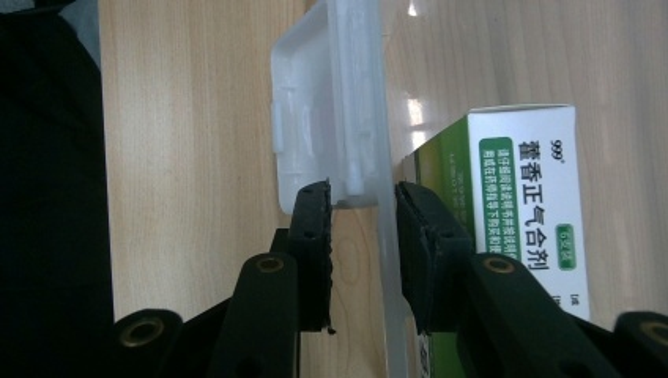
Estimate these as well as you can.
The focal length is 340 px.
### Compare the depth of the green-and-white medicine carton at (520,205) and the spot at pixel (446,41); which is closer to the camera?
green-and-white medicine carton at (520,205)

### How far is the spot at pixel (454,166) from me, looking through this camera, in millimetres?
88

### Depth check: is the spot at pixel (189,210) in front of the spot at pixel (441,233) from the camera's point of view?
No

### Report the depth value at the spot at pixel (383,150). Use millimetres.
82

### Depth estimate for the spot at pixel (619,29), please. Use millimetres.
185

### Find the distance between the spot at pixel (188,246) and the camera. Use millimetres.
186

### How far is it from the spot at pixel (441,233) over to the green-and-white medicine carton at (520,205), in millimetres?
32

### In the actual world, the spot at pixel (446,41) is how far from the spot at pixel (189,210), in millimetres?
168

